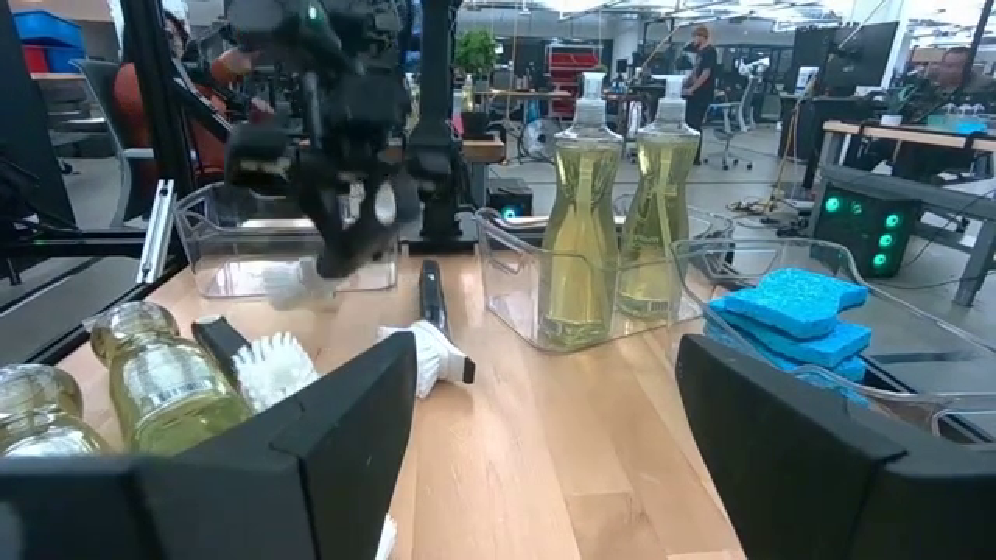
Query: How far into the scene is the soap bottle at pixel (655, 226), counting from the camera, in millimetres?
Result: Approximately 523mm.
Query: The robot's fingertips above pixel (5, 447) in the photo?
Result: Yes.
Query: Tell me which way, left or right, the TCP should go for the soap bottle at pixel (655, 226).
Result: Right.
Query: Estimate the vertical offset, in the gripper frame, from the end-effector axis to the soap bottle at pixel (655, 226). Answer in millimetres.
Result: Down: 74mm.
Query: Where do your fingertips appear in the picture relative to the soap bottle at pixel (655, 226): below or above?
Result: Below.
